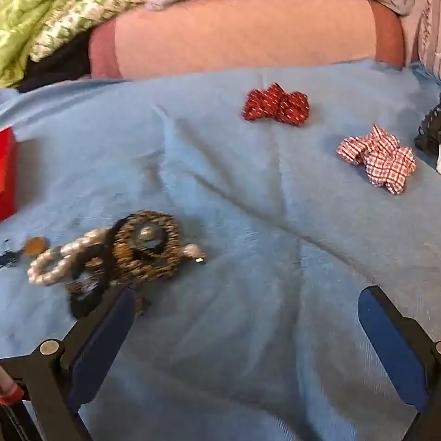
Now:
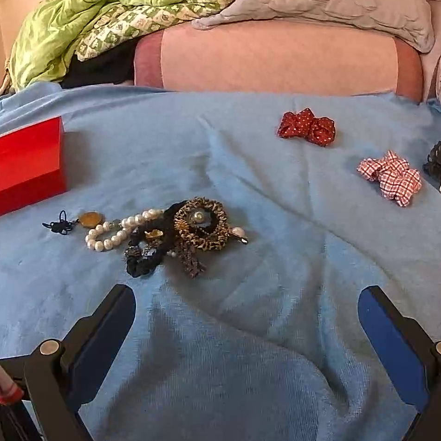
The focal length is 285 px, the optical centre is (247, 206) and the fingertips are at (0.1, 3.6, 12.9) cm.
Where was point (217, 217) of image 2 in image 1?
[166, 232]
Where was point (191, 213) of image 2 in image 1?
[137, 231]
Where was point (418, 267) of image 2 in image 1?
[417, 275]
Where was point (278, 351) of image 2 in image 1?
[245, 413]
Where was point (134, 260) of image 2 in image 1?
[75, 298]
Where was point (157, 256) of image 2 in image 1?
[98, 292]
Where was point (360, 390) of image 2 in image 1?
out of view
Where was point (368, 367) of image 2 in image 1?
[356, 430]
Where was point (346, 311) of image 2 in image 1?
[331, 347]
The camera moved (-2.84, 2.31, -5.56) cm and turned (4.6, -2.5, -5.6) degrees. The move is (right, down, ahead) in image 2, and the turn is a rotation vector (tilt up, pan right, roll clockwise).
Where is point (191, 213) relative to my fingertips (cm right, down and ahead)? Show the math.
Same point in image 1: (137, 231)
Lens distortion: too large to triangulate
Depth ≈ 27.8 cm
Right of the camera = (x - centre x) × depth / focal length = (191 - 247) × 27.8 / 285 = -5.5 cm
Down from the camera = (y - centre y) × depth / focal length = (213 - 206) × 27.8 / 285 = 0.7 cm
From the fingertips = (right, down, depth) - fingertips = (-5.5, 0.7, 27.8) - (0.1, 3.6, 12.9) = (-5.6, -2.9, 14.9) cm
If I closed now, would that point be between the fingertips? no
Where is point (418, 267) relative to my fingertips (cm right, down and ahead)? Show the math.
Same point in image 1: (417, 275)
Lens distortion: significant, but it mostly cancels in the depth
Without the rotation = (417, 275) rotated by (-4.6, 2.5, 5.6) degrees = (430, 320)
Parallax in y = 320 - 267 = 53 px
Pixels from centre = 320 - 206 = 114 px
Depth = (focal length × move down - pixels from centre × move ahead) / parallax = (285 × 2.31 - 114 × (-5.56)) / 53 = (658.35 - (-633.84)) / 53 = 1292.19 / 53 = 24.4 cm
Right of the camera ≈ 17.1 cm
Down from the camera ≈ 6.1 cm
From the fingertips = (right, down, depth) - fingertips = (17.1, 6.1, 24.4) - (0.1, 3.6, 12.9) = (17.0, 2.5, 11.5) cm
If I closed now, would that point be between the fingertips? no
